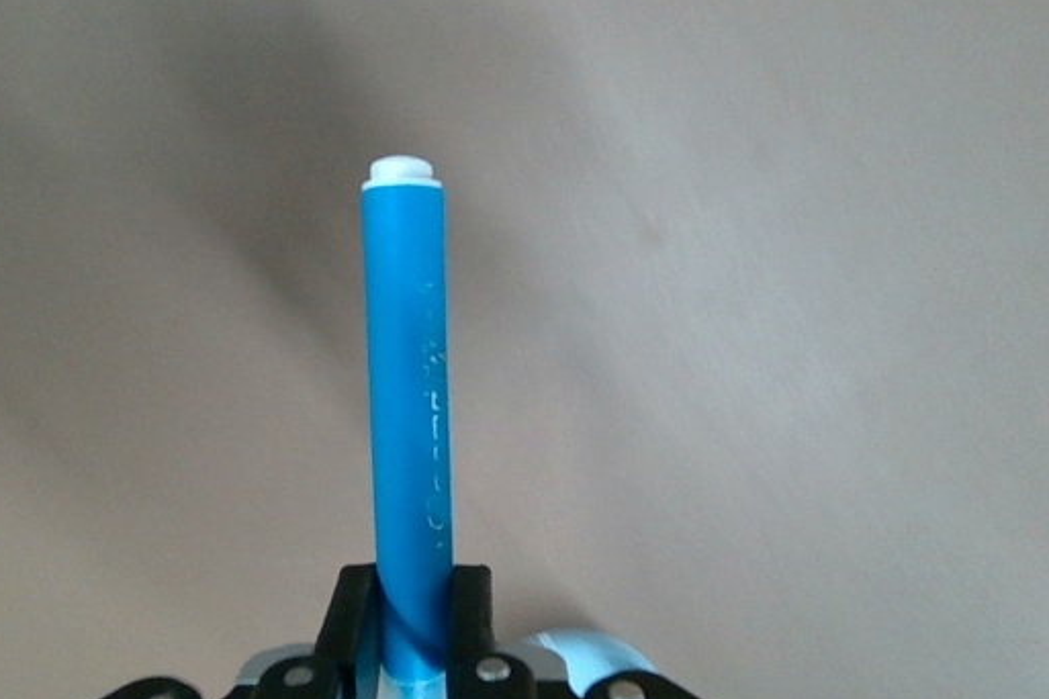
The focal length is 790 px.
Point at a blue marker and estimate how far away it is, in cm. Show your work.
Pixel: (401, 195)
Opposite edges: (372, 481), (447, 479)
Apparent span = sqrt((447 - 372)^2 + (481 - 479)^2) = 75 px
Physical span ≈ 1.4 cm
Depth = focal length * physical span / apparent span = 790 * 1.4 / 75 = 14.7 cm
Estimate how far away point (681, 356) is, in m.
0.294
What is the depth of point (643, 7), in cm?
26.4
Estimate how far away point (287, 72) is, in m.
0.276
